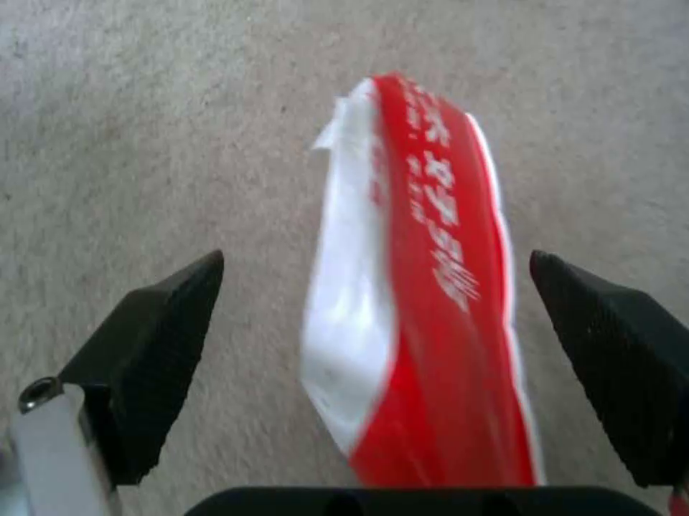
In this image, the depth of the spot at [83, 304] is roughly 17 cm.
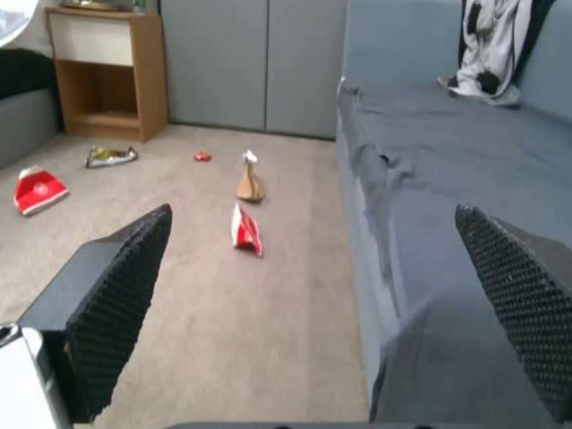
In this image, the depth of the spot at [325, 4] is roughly 156 cm.
